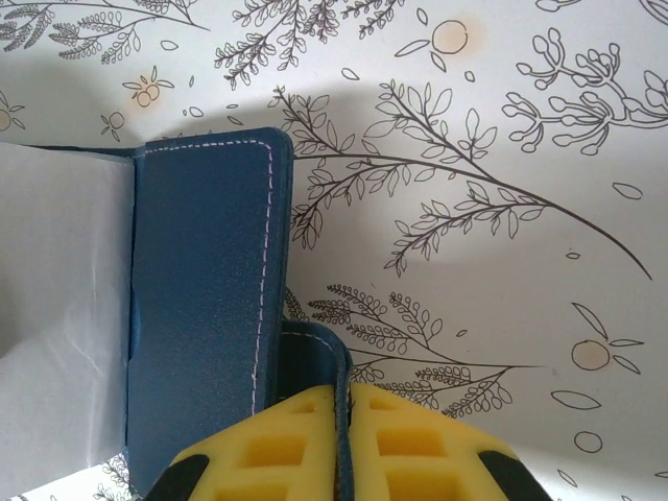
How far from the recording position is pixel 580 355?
4.04 inches

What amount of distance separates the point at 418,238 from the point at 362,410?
51 mm

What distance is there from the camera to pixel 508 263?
10.6cm

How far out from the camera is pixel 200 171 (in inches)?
3.74

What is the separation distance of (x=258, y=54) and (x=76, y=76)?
0.069 meters

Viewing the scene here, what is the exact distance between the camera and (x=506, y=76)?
103mm

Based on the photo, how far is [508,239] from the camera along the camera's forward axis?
106mm

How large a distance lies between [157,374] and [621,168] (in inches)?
5.00

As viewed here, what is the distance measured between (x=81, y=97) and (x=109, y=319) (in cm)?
8.2

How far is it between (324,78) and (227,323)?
73mm

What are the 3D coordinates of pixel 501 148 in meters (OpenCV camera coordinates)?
(0.042, -0.026, 0.105)

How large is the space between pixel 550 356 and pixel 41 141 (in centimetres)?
18.0

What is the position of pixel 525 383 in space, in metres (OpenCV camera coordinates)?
(0.050, 0.035, 0.107)

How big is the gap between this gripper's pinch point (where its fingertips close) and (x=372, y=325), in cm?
2.9

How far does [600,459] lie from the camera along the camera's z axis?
4.05 inches

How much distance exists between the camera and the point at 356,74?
11.3 centimetres

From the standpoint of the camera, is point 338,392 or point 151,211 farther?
point 151,211

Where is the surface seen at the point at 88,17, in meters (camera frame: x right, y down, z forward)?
(-0.084, -0.079, 0.136)

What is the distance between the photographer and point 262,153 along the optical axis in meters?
0.083

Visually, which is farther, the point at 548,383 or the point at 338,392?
the point at 548,383

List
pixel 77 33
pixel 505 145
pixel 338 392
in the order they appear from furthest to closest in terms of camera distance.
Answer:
pixel 77 33 → pixel 505 145 → pixel 338 392

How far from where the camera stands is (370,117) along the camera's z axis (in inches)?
4.45

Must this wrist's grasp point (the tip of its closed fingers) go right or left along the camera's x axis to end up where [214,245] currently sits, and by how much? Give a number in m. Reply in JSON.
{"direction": "left", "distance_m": 0.029}

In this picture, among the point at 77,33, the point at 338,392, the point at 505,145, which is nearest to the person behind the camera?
the point at 338,392

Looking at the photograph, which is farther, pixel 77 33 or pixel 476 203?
pixel 77 33

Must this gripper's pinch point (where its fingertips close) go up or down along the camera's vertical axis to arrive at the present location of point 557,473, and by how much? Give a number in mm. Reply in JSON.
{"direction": "down", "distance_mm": 23}

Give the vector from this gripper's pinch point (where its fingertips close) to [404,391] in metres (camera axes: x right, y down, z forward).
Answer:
(0.018, 0.005, 0.022)
